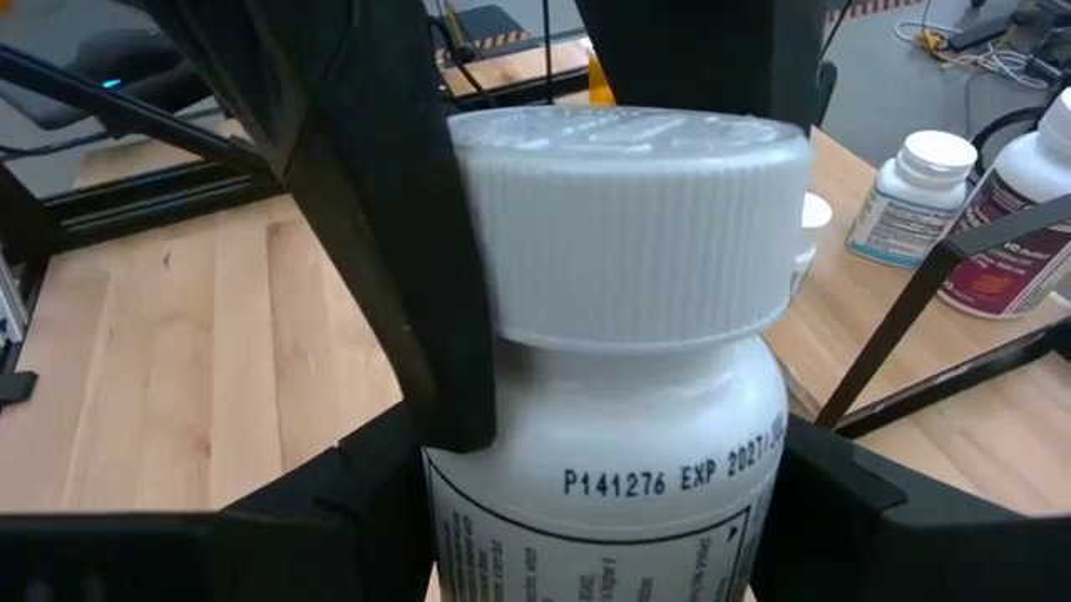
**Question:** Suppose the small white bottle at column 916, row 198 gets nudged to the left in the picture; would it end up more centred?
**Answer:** yes

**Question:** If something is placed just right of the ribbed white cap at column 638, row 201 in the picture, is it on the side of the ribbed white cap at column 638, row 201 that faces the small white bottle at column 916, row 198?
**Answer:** yes

